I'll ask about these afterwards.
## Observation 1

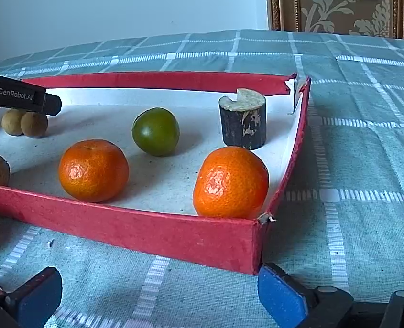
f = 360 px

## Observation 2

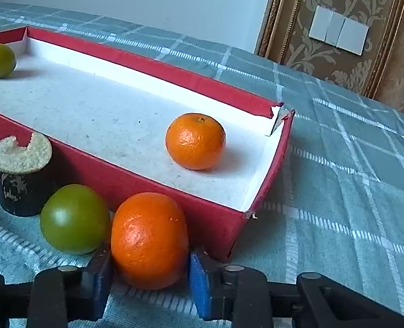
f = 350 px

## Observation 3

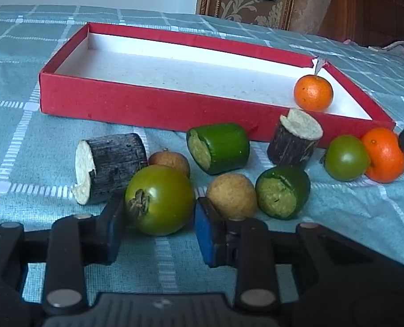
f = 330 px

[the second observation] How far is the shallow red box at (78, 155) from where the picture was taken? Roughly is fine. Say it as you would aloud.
Eighteen centimetres
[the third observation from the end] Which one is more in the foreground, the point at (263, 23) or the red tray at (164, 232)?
The red tray at (164, 232)
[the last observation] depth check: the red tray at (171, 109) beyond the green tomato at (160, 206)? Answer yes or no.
Yes
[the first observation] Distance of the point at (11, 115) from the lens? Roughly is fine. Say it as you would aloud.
Thirty-one centimetres
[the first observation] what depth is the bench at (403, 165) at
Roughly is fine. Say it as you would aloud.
Twenty-three centimetres
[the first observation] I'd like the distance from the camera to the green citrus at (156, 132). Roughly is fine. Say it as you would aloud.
Twenty-five centimetres
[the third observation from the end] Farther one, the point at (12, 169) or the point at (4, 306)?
The point at (12, 169)
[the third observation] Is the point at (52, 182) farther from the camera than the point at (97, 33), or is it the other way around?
The point at (97, 33)
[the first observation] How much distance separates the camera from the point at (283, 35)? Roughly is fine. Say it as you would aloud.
Fifty-nine centimetres
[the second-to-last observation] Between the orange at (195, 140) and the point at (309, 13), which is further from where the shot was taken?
The point at (309, 13)
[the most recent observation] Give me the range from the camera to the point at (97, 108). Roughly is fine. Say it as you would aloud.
Twenty-three centimetres
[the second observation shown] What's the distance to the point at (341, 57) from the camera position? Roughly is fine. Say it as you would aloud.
Ninety centimetres
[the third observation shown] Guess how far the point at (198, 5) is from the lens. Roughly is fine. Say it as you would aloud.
Eighty-nine centimetres
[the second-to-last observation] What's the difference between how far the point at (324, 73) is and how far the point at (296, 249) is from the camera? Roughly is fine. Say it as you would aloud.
Seventy-one centimetres
